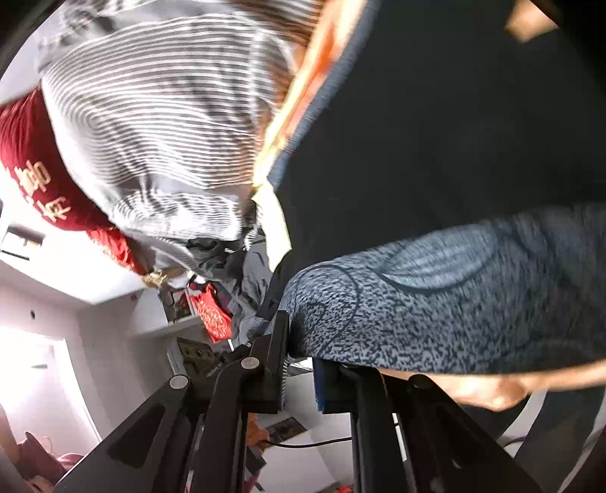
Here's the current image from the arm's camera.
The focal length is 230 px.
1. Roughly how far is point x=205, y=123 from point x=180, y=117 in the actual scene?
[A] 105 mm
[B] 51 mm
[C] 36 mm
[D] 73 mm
[B]
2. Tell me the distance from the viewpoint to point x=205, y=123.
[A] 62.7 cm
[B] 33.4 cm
[B]
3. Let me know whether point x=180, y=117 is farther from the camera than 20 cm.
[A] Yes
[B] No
[A]
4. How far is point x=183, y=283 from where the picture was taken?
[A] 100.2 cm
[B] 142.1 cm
[B]
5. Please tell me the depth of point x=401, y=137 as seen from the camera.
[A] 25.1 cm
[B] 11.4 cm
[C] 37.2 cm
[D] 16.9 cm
[D]
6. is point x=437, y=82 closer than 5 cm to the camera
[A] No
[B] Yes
[A]
